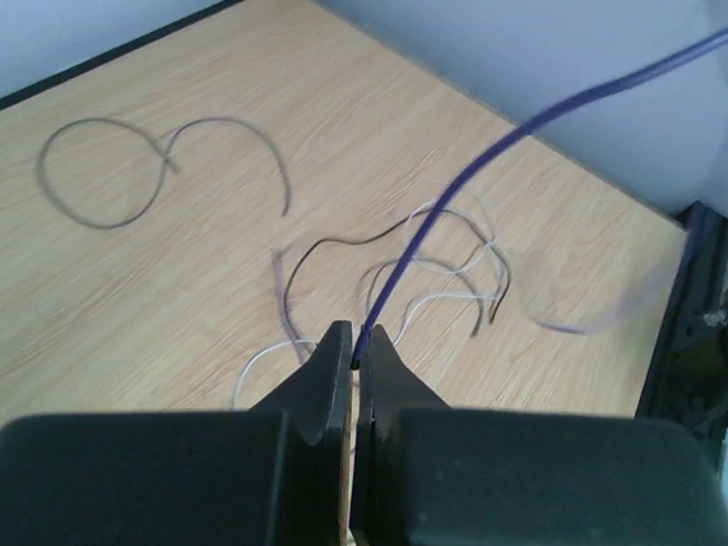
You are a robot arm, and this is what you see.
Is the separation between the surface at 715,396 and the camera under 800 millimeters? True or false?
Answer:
true
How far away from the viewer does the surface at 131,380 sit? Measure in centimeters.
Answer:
roughly 38.9 centimeters
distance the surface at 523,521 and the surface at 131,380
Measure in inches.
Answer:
roughly 16.3 inches
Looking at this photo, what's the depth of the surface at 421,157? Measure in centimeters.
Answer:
roughly 62.6 centimeters
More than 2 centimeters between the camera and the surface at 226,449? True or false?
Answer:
true
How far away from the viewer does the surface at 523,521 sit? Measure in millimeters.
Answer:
roughly 30 millimeters
